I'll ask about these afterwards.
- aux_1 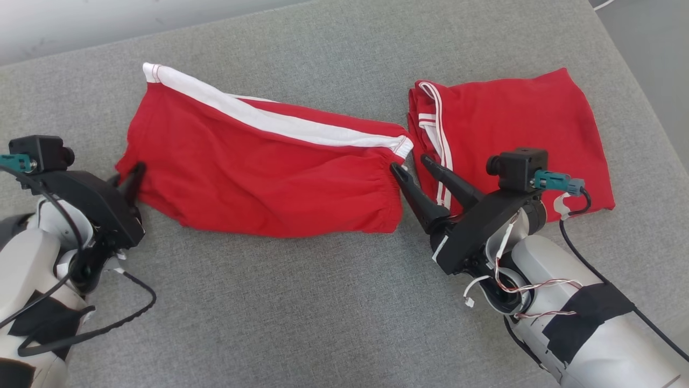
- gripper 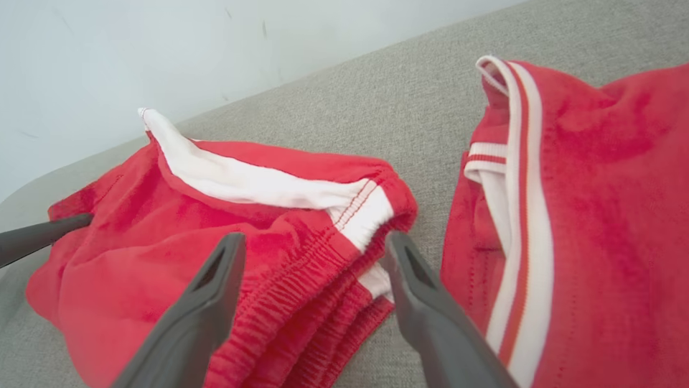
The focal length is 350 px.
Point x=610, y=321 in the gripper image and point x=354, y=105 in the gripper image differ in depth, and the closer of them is point x=610, y=321 in the gripper image.
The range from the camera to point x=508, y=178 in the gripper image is 11.9 cm.
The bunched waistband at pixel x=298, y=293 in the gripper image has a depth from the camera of 11.4 cm.
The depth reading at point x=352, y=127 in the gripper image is 22.0 cm.
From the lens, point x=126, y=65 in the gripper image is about 49.5 cm away.
